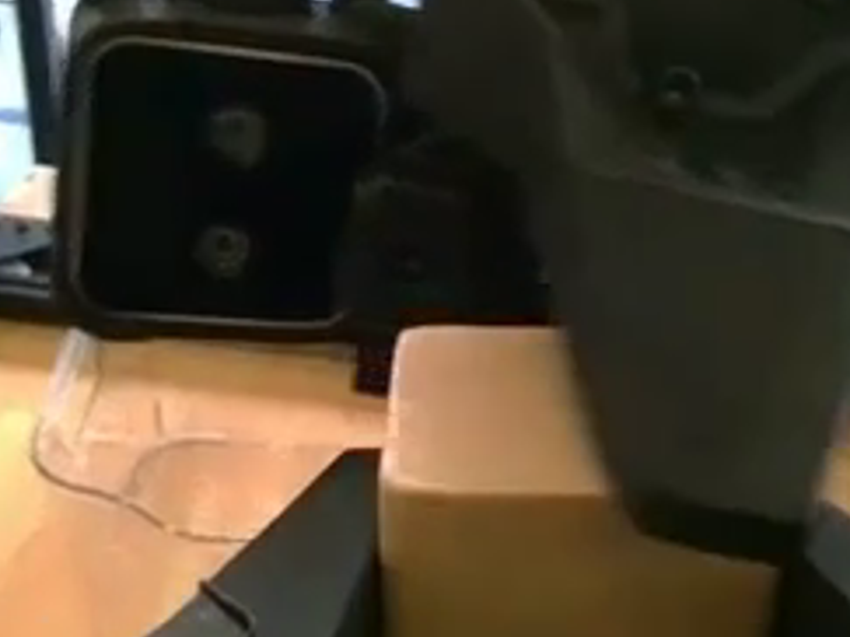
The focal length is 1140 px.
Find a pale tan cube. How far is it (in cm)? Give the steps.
Location: (568, 614)
Edges: (386, 575), (774, 575)
Size in pixels = 774 − 386 = 388 px
Real size ≈ 2.9 cm
Distance = focal length × real size ÷ size in pixels = 1140 × 2.9 ÷ 388 = 8.5 cm
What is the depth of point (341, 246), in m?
0.18
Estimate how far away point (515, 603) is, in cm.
8.5
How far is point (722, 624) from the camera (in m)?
0.09
